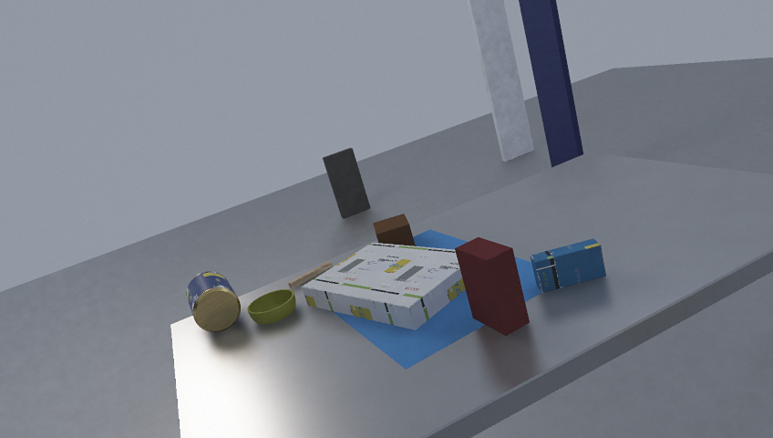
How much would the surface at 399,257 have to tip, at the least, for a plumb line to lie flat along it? 90 degrees
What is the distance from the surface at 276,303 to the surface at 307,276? 88 mm
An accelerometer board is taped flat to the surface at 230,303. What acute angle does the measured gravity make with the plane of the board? 0 degrees
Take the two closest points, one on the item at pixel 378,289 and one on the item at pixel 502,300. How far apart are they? 59 mm
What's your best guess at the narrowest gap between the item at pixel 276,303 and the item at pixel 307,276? 49 mm
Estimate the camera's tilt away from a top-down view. 73 degrees
